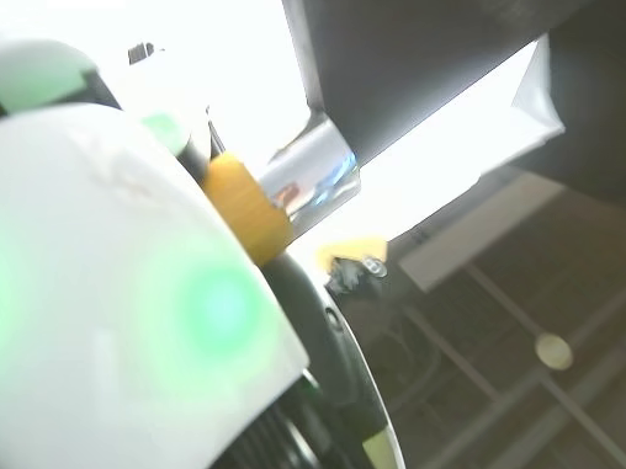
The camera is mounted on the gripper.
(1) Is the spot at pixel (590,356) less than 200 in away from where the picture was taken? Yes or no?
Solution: Yes.
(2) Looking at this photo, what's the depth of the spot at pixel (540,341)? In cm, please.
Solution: 199.1
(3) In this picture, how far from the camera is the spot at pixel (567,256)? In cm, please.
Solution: 219.4
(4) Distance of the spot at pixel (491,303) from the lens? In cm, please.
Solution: 212.0
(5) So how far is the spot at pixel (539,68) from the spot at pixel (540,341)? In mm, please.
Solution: 1783
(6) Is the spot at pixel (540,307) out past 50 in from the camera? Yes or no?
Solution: Yes.
